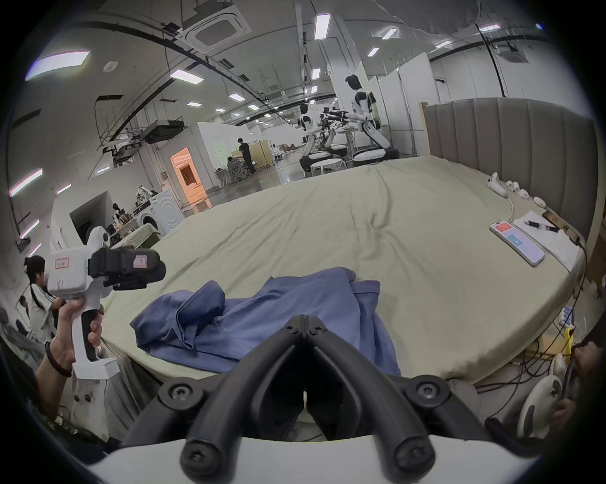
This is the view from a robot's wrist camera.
Q: If I'm looking through this camera, how far away is the spot at column 434, row 128? Measure in metres. Reply in plain English.
A: The distance between the camera and the spot at column 434, row 128 comes out to 0.75 meters.
Q: What's the depth of the spot at column 425, row 233 in this frame? Measure in metres. Reply in plain English.
A: Relative to the camera, the spot at column 425, row 233 sits at a depth of 0.32 meters.
Q: Can you tell me whether the spot at column 252, row 178 or the spot at column 169, row 212 is closer to the camera? Reply in plain English.
A: Between the spot at column 252, row 178 and the spot at column 169, row 212, the one that comes first in depth is the spot at column 169, row 212.
